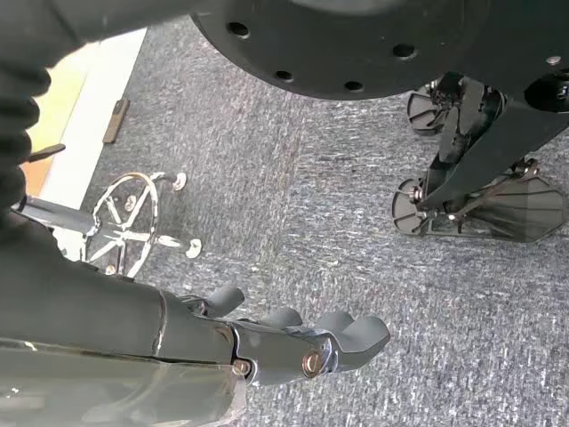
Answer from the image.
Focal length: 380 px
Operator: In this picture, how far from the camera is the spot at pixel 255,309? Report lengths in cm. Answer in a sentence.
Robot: The distance from the camera to the spot at pixel 255,309 is 95.4 cm.
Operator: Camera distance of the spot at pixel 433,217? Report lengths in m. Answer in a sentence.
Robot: Along the camera's viewing axis, the spot at pixel 433,217 is 0.758 m out.
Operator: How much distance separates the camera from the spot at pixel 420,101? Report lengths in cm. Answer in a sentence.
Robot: The range from the camera to the spot at pixel 420,101 is 86.0 cm.
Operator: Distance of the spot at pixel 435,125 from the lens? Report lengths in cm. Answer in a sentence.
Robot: The camera sees the spot at pixel 435,125 at a depth of 82.3 cm.
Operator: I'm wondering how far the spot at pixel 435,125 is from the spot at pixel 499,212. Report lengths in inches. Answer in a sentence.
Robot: The spot at pixel 435,125 lies at a distance from the spot at pixel 499,212 of about 9.4 in.
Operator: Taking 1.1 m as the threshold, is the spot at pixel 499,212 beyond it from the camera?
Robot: no
